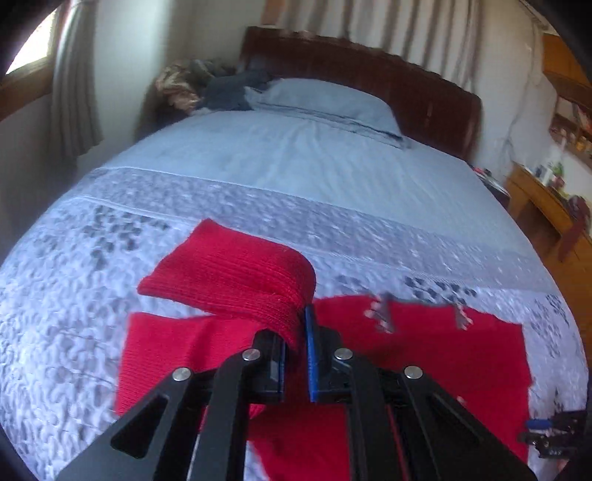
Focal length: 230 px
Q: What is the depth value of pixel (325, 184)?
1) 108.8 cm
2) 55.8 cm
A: 2
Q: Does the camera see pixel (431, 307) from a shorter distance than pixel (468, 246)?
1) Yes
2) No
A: 1
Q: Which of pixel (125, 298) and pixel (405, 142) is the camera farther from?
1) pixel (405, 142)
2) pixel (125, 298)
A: 1
